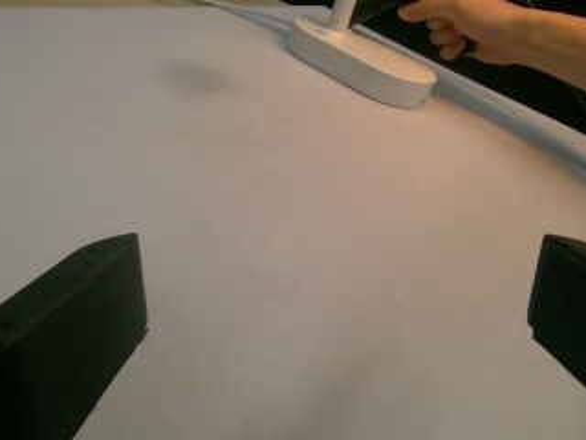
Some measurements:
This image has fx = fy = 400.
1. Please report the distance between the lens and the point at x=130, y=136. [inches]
Close to 10 in.
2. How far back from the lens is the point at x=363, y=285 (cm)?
21 cm from the camera.
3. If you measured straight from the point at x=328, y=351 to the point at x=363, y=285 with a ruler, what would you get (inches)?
About 2 in.
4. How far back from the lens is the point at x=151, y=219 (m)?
It's 0.21 m away.
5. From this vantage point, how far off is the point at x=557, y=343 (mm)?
The depth is 81 mm.
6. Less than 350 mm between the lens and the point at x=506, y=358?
Yes
